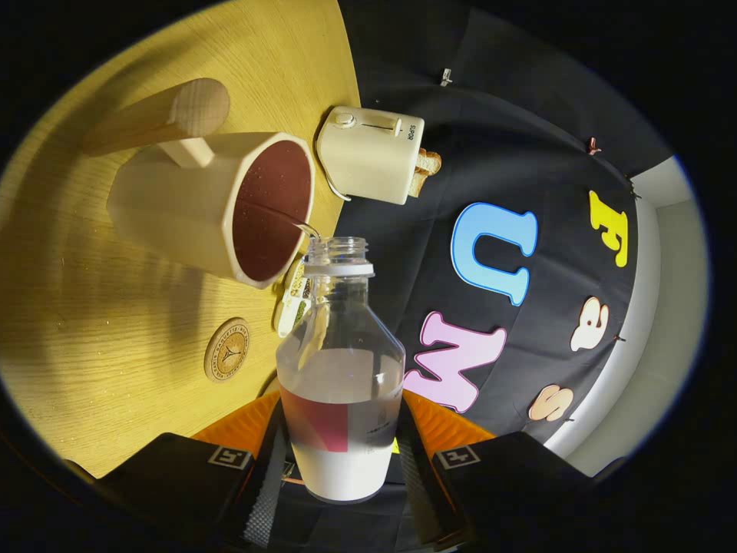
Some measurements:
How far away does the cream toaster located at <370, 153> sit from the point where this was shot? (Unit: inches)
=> Around 14 inches.
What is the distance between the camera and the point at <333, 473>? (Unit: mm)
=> I'd estimate 93 millimetres.
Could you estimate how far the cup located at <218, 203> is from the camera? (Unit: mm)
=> About 69 millimetres from the camera.
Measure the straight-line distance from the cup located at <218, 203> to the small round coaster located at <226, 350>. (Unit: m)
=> It comes to 0.23 metres.
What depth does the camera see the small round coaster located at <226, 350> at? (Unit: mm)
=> It's roughly 237 millimetres from the lens.
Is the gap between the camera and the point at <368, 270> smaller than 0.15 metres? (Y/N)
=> Y
